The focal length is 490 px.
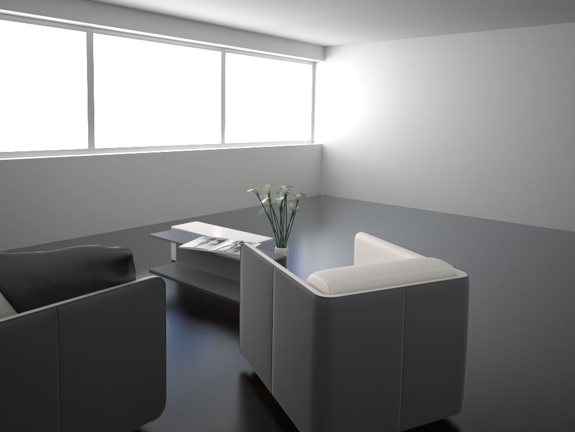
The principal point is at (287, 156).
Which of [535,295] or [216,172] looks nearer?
[535,295]

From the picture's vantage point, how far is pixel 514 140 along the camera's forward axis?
20.9 feet

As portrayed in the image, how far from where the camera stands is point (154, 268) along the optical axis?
4.21 metres

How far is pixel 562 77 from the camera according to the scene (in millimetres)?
5985

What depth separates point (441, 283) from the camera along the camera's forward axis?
2.05 meters

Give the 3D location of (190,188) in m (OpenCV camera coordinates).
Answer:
(-1.25, 0.41, 6.36)

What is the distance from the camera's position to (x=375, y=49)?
7653 millimetres

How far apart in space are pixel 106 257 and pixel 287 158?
5956 mm

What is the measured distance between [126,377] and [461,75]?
19.8 feet

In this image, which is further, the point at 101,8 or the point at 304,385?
the point at 101,8

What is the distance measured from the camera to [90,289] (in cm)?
191

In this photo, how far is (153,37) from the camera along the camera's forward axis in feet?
19.8

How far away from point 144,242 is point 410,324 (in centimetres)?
370

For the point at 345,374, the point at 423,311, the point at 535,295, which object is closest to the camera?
the point at 345,374

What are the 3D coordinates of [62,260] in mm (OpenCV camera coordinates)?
(-848, 391, 1859)

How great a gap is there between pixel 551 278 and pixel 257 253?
3.02 meters

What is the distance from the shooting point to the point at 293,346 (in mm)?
2023

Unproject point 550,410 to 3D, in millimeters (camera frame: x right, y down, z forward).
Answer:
(1210, 1168, 2274)

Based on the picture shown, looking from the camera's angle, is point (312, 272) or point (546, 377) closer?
point (546, 377)

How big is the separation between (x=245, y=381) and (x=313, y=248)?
8.48 ft

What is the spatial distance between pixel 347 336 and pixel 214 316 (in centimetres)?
162

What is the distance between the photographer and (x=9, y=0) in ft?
15.2

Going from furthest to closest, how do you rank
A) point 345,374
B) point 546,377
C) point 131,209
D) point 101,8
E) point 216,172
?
point 216,172 > point 131,209 > point 101,8 > point 546,377 > point 345,374
